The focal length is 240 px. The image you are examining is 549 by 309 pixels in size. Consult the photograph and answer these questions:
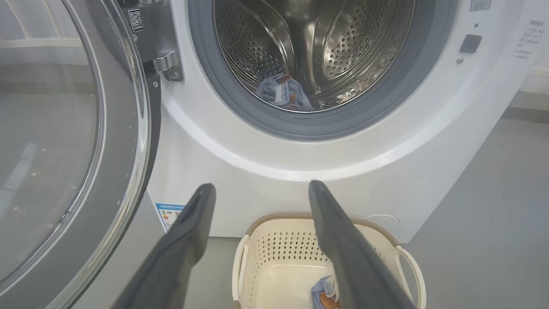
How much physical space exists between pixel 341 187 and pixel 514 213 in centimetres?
62.6

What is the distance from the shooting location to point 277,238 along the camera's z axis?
0.489 m

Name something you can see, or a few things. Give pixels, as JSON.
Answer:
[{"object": "door", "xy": [56, 161]}]

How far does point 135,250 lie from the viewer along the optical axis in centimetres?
51.9

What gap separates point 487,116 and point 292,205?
0.346m

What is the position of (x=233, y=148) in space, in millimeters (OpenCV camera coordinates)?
(-69, -10, 401)

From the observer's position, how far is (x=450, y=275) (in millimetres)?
527

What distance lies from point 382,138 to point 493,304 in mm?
440

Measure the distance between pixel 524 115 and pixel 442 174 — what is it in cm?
120.9

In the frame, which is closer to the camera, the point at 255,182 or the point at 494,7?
the point at 494,7

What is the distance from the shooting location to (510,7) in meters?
0.266

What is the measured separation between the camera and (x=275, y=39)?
0.585 m

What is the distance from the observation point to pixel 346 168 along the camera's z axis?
1.403 ft

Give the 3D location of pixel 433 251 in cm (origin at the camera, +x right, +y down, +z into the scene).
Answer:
(37.7, 23.1, 57.1)

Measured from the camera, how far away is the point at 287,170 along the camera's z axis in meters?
0.432

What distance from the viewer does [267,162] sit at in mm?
423

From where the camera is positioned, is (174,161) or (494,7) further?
(174,161)

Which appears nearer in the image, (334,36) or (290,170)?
(290,170)
